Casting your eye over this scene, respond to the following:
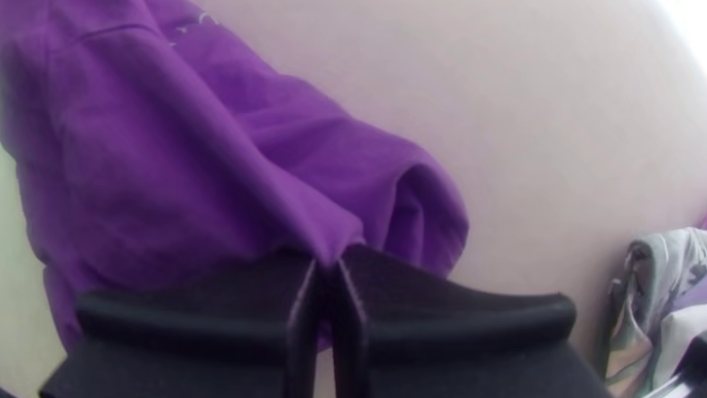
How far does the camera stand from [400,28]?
163 millimetres

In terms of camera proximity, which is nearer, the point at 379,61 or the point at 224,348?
the point at 224,348

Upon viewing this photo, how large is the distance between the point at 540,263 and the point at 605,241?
0.051 m

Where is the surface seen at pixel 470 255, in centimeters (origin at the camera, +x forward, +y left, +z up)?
(16.8, -5.8, -2.9)

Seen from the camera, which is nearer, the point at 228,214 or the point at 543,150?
the point at 228,214

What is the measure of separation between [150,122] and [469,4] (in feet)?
0.544

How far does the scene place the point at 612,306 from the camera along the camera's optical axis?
0.164m

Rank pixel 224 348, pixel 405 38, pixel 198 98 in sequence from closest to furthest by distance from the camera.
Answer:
pixel 224 348, pixel 198 98, pixel 405 38

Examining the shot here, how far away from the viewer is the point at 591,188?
0.170 m

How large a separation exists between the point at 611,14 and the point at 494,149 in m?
0.141

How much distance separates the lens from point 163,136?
9.8 cm

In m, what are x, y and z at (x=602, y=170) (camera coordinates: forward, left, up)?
(0.169, -0.147, 0.011)

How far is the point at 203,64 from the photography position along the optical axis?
0.448ft

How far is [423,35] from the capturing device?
16.3cm

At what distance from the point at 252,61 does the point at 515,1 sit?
15.0cm

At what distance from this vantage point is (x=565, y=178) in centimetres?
16.9

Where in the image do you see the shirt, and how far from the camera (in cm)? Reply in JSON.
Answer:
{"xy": [142, 141], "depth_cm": 9.7}

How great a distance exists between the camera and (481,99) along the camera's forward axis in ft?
0.543
